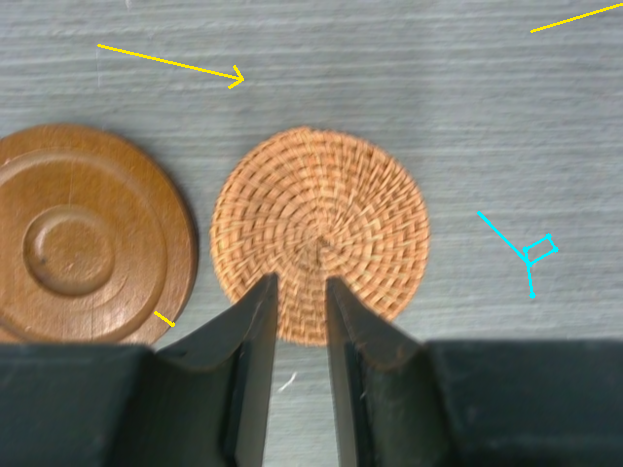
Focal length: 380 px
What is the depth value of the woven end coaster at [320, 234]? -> 0.170 m
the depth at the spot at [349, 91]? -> 0.170 m
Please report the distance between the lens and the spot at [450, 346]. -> 0.034 m
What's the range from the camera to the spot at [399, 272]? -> 0.173 m
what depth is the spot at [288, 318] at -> 0.174 m
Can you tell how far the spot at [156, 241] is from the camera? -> 0.167 m
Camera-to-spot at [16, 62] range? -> 0.167 m
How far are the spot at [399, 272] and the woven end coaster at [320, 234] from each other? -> 0.040 m
